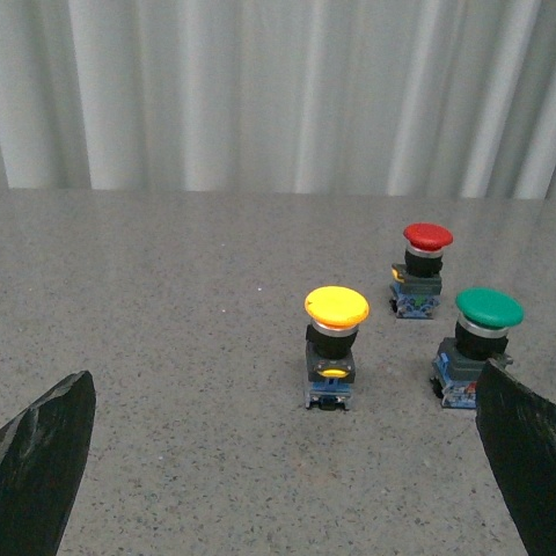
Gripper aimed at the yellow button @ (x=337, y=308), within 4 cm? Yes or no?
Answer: No.
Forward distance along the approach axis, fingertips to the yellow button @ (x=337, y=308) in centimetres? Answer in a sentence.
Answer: The yellow button @ (x=337, y=308) is 15.1 cm ahead.
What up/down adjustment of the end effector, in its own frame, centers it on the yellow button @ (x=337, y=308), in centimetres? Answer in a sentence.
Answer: It's 8.2 cm down.
